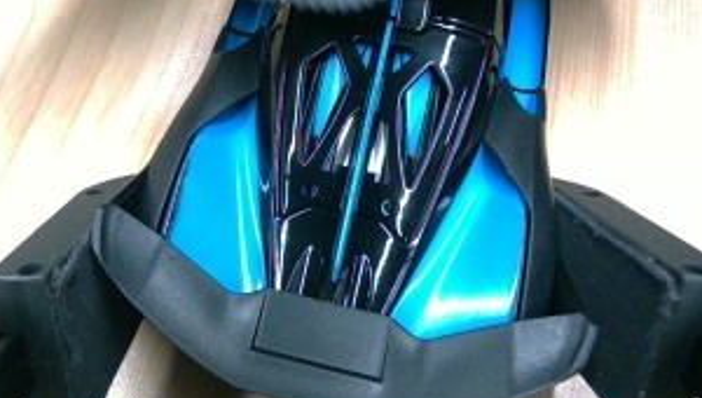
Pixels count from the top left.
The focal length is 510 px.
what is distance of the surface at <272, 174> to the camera I'd estimate 7.6 cm.
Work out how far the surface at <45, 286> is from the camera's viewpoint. 5.6 cm from the camera.
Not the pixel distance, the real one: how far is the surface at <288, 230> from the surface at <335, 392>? That's roughly 2.4 cm.
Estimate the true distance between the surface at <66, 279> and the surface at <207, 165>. It's about 2.6 cm.
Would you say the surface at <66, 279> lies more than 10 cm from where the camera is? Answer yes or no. no
